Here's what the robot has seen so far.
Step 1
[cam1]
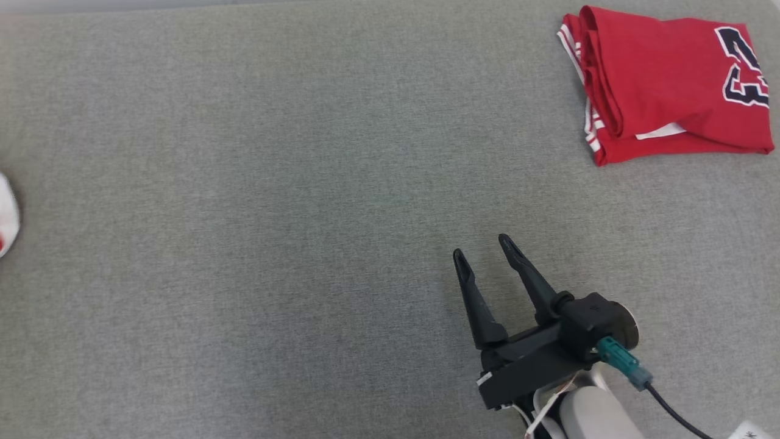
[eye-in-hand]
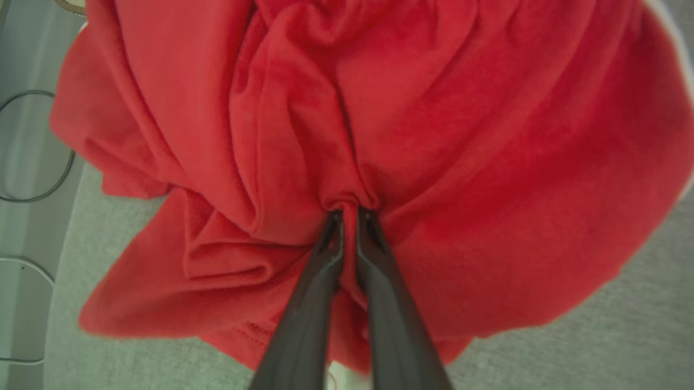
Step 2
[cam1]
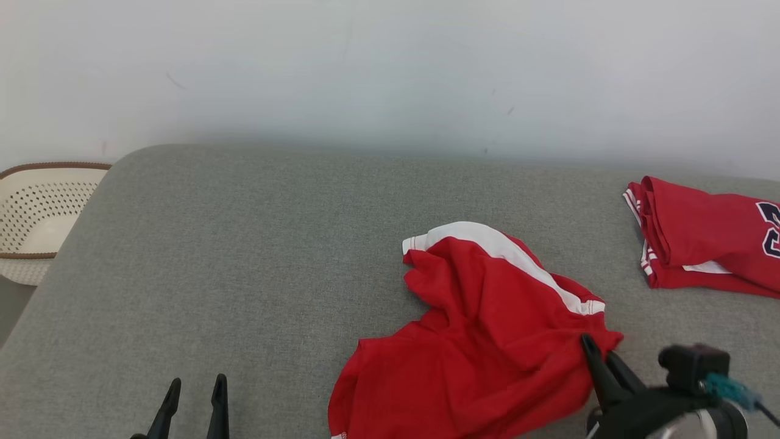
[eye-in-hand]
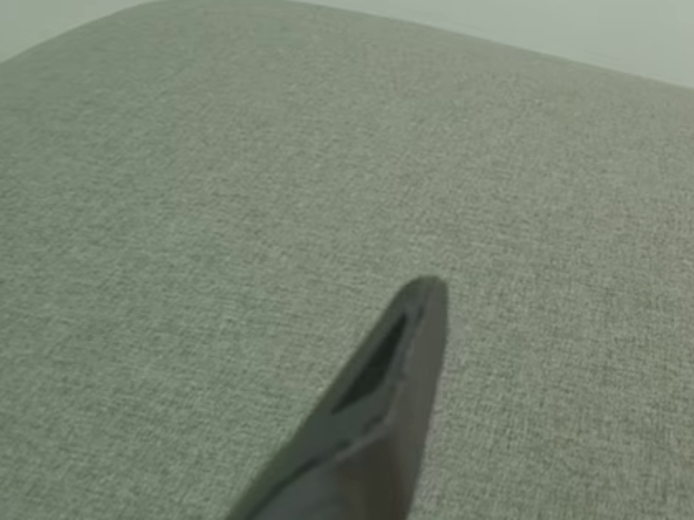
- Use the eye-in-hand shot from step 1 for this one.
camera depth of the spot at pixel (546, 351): 8.7 cm
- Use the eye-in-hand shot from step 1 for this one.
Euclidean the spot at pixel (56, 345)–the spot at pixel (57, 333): 0.6 cm
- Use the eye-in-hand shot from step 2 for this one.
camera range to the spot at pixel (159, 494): 21.3 cm
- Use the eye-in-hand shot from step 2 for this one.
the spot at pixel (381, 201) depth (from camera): 29.9 cm
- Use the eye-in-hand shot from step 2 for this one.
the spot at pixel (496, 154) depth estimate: 32.7 cm
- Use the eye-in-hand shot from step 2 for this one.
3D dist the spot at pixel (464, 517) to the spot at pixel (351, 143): 17.5 cm
